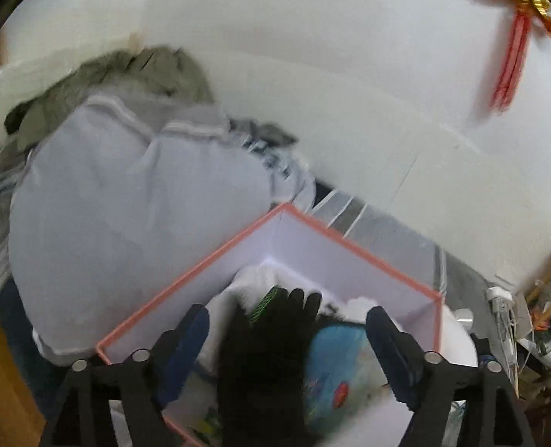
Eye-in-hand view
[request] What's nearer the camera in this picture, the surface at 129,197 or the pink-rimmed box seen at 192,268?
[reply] the surface at 129,197
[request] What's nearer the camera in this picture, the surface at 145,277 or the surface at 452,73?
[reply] the surface at 145,277
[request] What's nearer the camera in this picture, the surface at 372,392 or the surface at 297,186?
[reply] the surface at 372,392
